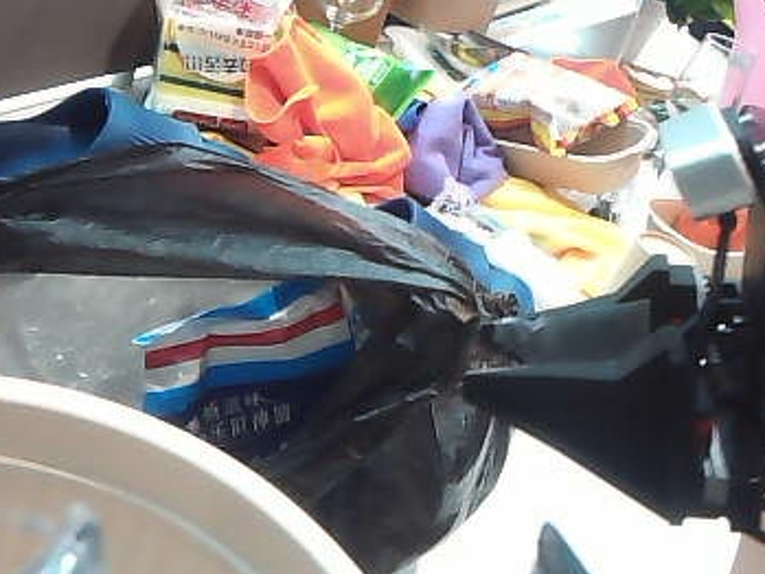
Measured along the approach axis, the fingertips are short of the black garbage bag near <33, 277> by 0.269 meters.
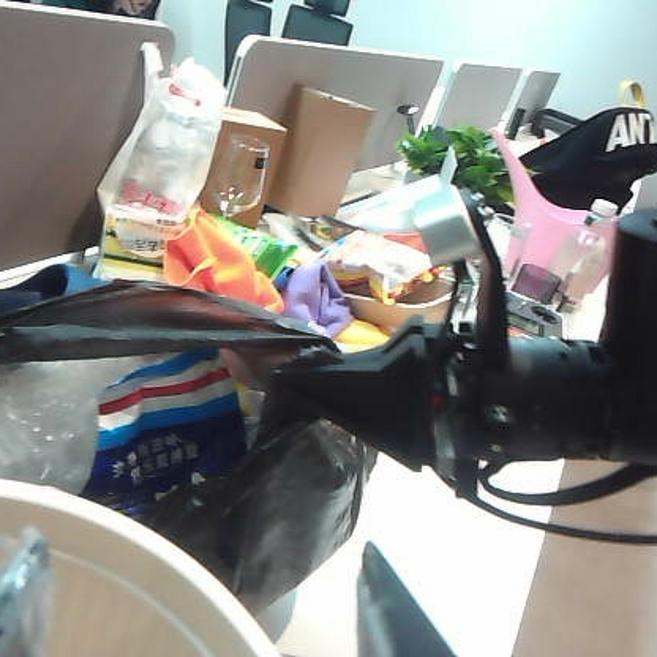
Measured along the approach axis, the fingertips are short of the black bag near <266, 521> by 0.226 meters.
